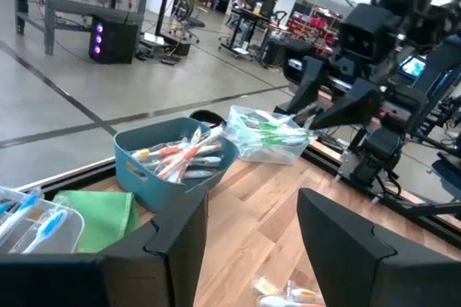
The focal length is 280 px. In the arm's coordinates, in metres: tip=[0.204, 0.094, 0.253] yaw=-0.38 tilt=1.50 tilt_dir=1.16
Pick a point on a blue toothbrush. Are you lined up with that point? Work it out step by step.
Blue toothbrush: pixel (51, 224)
Spot straight below the gripper: below the picture
Offset right in the picture ~ -0.130 m
Offset up in the picture ~ 0.117 m
Picture right, in the arm's axes = (cos(yaw), sin(yaw)) = (cos(-0.38), sin(-0.38)) = (0.929, -0.371)
Picture up, in the arm's axes = (-sin(yaw), cos(yaw)) = (0.371, 0.929)
Move = offset right * picture right + offset up * picture up = -0.130 * (0.929, -0.371) + 0.117 * (0.371, 0.929) = (-0.077, 0.157) m
New position = tip + move = (0.204, 0.094) + (-0.077, 0.157) = (0.127, 0.251) m
Length of the move = sqrt((-0.077)**2 + 0.157**2) = 0.175 m
Lined up (within 0.02 m)? 0.175 >= 0.02, so no
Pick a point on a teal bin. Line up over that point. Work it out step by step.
Teal bin: pixel (160, 194)
Spot straight below the gripper: below the picture
Offset right in the picture ~ -0.050 m
Offset up in the picture ~ 0.248 m
Picture right, in the arm's axes = (cos(yaw), sin(yaw)) = (cos(-0.38), sin(-0.38)) = (0.929, -0.371)
Picture up, in the arm's axes = (-sin(yaw), cos(yaw)) = (0.371, 0.929)
Move = offset right * picture right + offset up * picture up = -0.050 * (0.929, -0.371) + 0.248 * (0.371, 0.929) = (0.046, 0.249) m
New position = tip + move = (0.204, 0.094) + (0.046, 0.249) = (0.250, 0.343) m
Length of the move = sqrt(0.046**2 + 0.249**2) = 0.253 m
Lined up before moving (within 0.02 m)? 0.253 >= 0.02, so no
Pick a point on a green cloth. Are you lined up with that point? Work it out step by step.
Green cloth: pixel (106, 209)
Spot straight below the gripper: below the picture
Offset right in the picture ~ -0.110 m
Offset up in the picture ~ 0.220 m
Picture right, in the arm's axes = (cos(yaw), sin(yaw)) = (cos(-0.38), sin(-0.38)) = (0.929, -0.371)
Picture up, in the arm's axes = (-sin(yaw), cos(yaw)) = (0.371, 0.929)
Move = offset right * picture right + offset up * picture up = -0.110 * (0.929, -0.371) + 0.220 * (0.371, 0.929) = (-0.021, 0.245) m
New position = tip + move = (0.204, 0.094) + (-0.021, 0.245) = (0.183, 0.339) m
Length of the move = sqrt((-0.021)**2 + 0.245**2) = 0.246 m
Lined up (within 0.02 m)? 0.246 >= 0.02, so no
